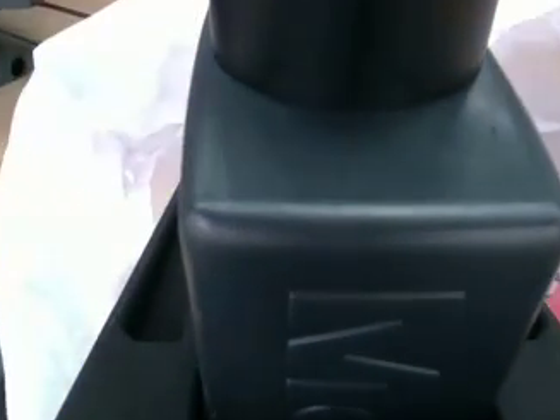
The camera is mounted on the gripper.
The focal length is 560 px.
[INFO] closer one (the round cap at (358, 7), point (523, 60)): the round cap at (358, 7)
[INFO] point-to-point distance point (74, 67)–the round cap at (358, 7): 10.7 cm
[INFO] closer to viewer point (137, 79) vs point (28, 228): point (28, 228)
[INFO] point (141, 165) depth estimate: 15.5 cm
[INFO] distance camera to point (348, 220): 5.2 cm
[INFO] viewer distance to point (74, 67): 14.1 cm
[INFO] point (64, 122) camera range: 13.7 cm
